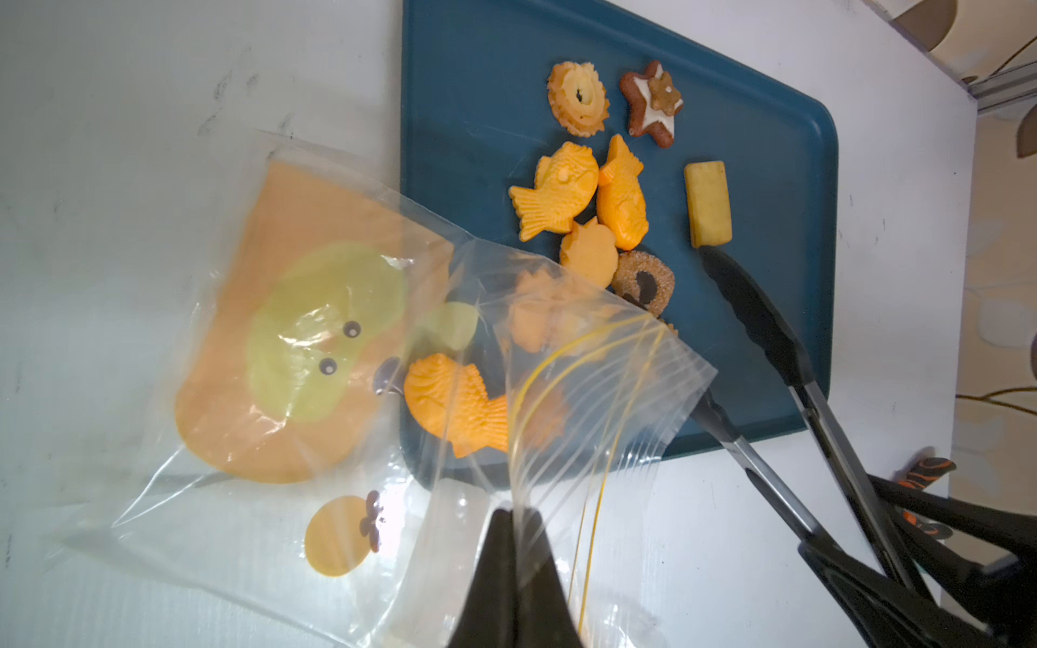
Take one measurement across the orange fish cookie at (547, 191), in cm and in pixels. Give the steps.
Physical span ≈ 5.1 cm
Edge pixels: (512, 200), (598, 179)
Apparent span = √((598 - 512)² + (200 - 179)²) = 89 px
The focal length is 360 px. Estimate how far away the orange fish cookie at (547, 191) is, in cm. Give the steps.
Distance from the camera = focal length · physical span / apparent span = 360 · 5.1 / 89 = 20.6 cm
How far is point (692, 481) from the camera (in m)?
0.277
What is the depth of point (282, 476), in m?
0.162
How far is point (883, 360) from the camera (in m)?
0.394
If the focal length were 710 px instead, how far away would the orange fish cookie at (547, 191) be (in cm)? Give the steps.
Distance from the camera = focal length · physical span / apparent span = 710 · 5.1 / 89 = 40.7 cm
